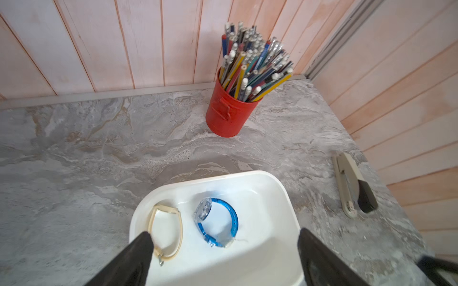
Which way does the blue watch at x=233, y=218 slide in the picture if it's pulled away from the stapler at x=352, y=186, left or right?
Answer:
left
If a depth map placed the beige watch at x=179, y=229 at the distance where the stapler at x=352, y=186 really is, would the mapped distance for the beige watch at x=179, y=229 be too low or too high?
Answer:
too high
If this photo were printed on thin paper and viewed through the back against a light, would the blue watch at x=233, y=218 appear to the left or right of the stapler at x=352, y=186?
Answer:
right
